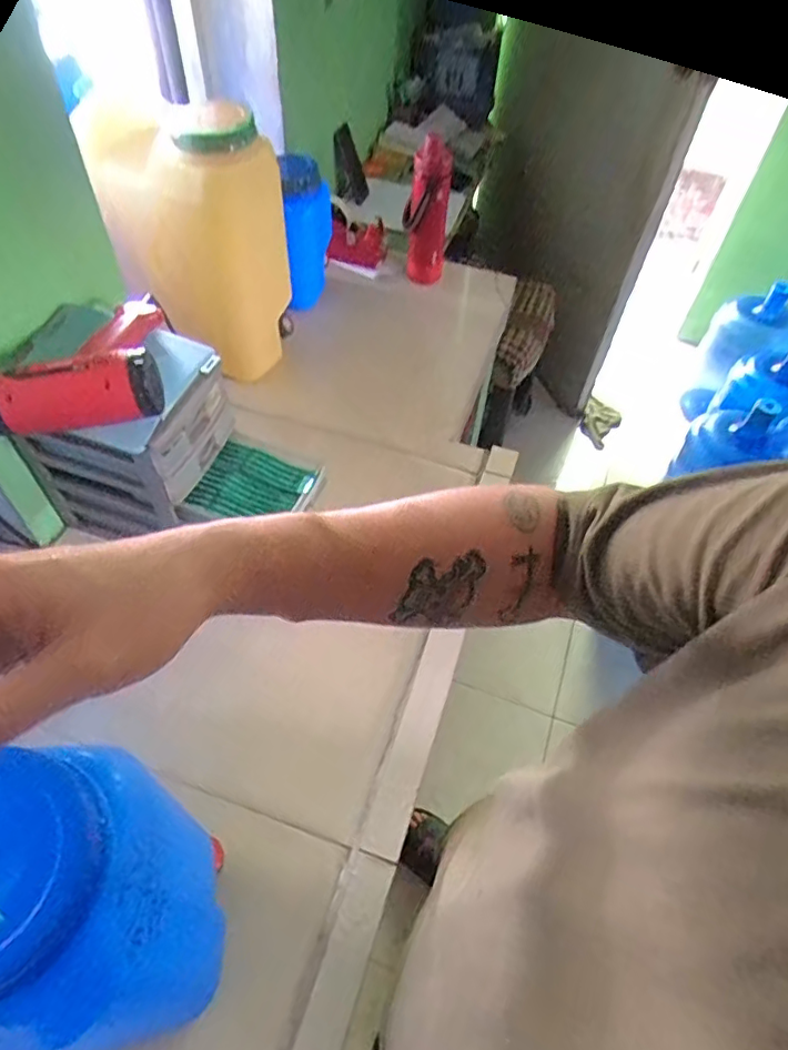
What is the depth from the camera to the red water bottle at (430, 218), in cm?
123.7
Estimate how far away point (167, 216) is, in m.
0.922
